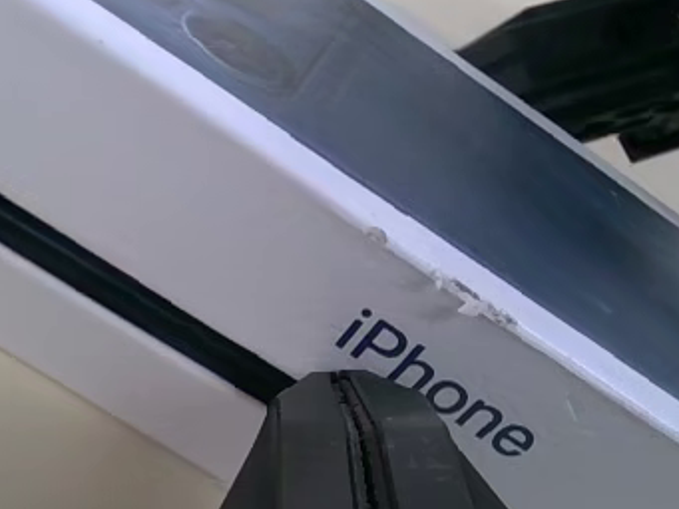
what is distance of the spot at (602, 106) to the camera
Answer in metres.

0.190 m

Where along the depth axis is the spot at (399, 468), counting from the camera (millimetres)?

70 mm

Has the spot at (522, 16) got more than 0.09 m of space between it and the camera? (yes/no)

yes

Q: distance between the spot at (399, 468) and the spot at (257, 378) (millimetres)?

40 mm

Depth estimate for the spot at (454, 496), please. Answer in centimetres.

6.8 cm

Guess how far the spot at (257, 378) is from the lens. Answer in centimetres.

10.6 cm

